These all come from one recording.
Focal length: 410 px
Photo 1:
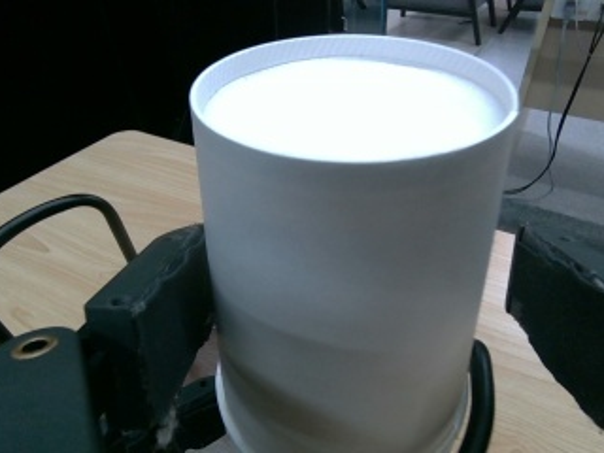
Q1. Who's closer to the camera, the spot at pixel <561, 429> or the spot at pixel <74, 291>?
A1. spot at pixel <561, 429>

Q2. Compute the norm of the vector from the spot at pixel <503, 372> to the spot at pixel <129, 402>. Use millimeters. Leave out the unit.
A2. 242

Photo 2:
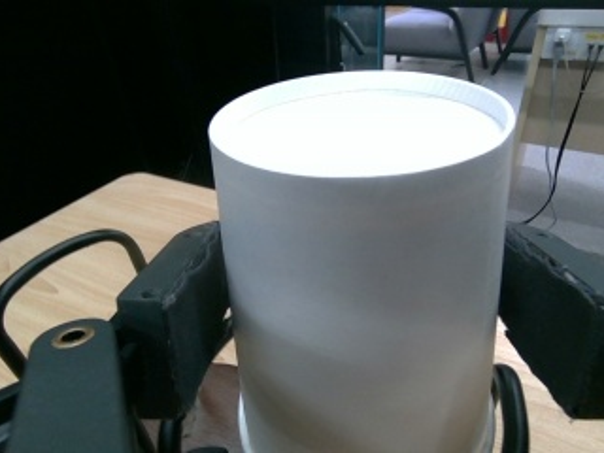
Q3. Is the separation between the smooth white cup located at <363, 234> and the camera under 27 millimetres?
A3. Nope.

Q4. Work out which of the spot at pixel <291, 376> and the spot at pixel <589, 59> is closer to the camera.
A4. spot at pixel <291, 376>

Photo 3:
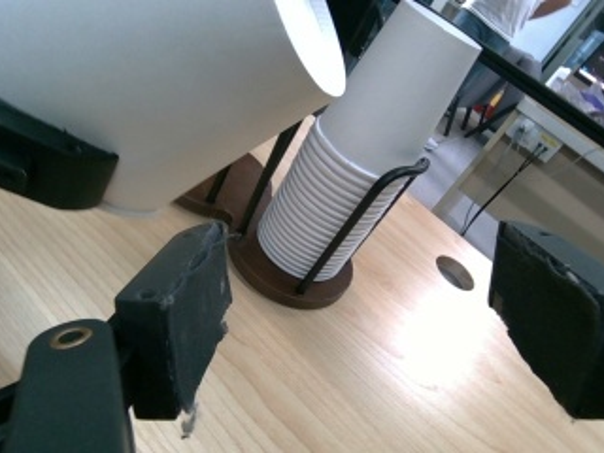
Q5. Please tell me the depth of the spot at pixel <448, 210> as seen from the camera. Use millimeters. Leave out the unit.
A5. 1612

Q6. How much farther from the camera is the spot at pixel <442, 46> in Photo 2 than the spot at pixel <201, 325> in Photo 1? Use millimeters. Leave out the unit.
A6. 2764

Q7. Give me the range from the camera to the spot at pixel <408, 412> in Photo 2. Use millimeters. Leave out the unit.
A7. 73

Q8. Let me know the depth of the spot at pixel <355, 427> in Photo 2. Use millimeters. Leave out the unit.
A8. 74

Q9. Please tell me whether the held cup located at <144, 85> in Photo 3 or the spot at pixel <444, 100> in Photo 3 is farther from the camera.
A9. spot at pixel <444, 100> in Photo 3

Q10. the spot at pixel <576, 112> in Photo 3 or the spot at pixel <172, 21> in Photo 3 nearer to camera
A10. spot at pixel <172, 21> in Photo 3

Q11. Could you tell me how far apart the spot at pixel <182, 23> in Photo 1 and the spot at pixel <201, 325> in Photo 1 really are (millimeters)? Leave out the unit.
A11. 1399

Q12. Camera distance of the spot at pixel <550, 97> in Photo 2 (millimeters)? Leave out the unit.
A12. 1155

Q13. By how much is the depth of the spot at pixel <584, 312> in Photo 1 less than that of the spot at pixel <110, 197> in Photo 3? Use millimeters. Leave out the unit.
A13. 67

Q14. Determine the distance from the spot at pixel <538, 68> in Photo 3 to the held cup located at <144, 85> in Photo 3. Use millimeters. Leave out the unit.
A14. 3761

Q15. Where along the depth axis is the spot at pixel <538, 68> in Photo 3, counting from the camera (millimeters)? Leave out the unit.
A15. 3109

